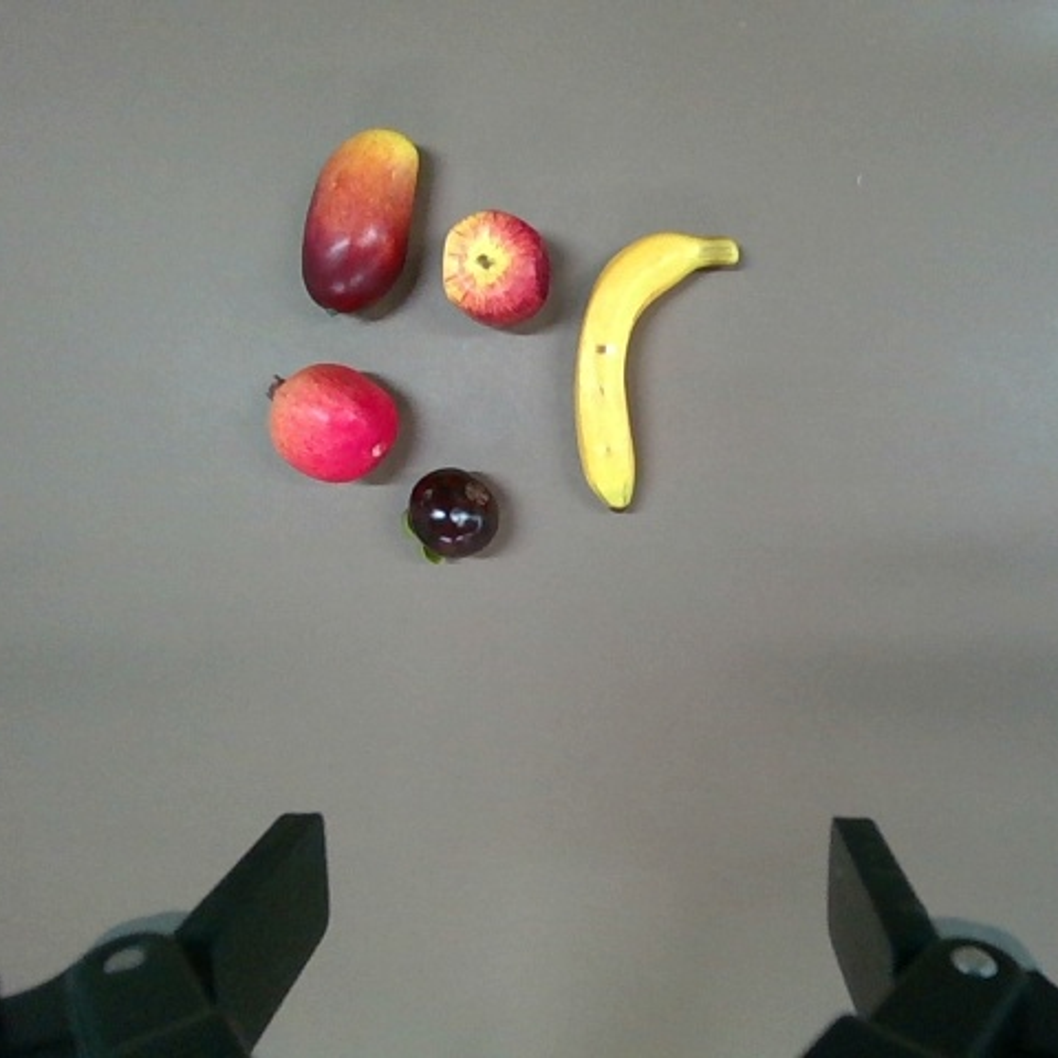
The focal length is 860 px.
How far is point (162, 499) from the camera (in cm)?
61.8
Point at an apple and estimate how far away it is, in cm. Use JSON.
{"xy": [494, 252], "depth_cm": 52.4}
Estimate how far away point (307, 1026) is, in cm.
65.8
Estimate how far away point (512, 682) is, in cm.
61.7
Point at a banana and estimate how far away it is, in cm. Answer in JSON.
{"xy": [651, 265], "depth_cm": 54.6}
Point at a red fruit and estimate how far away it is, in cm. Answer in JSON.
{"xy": [331, 419], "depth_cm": 53.8}
